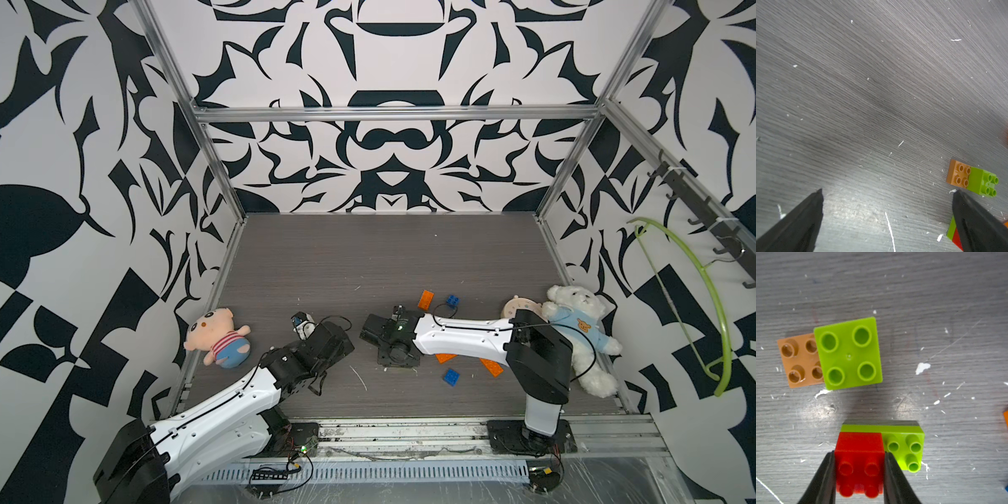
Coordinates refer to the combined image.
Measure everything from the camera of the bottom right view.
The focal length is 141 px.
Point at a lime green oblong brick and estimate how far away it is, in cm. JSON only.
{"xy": [905, 443], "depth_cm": 10.2}
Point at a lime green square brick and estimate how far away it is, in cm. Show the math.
Pixel: (848, 353)
Opposite edges: (819, 360), (879, 349)
Size in pixels = √((879 − 819)² + (360 − 349)²) = 61 px
True size ≈ 2.9 cm
Depth = focal length × true size ÷ size in pixels = 141 × 2.9 ÷ 61 = 6.7 cm
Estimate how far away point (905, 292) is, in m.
0.088
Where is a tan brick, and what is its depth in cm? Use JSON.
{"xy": [798, 361], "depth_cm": 9.1}
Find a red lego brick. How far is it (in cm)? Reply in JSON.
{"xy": [859, 448], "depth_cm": 8.7}
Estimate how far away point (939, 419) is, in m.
0.108
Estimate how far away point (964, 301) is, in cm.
8.8
